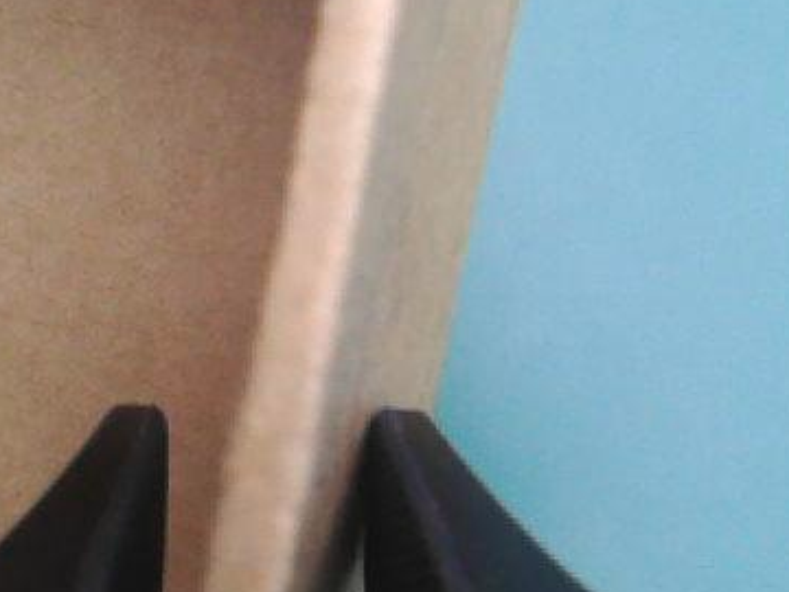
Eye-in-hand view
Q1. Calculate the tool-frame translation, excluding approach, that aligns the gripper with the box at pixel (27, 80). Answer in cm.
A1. Move the gripper 3.7cm left and 3.1cm up.

